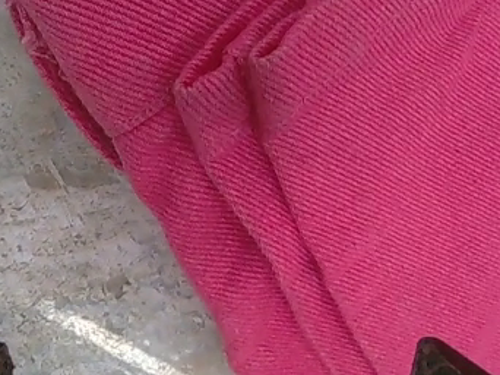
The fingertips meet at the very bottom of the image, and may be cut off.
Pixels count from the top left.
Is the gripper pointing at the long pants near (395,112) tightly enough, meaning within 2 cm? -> no
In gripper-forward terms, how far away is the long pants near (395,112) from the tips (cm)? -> 6.1
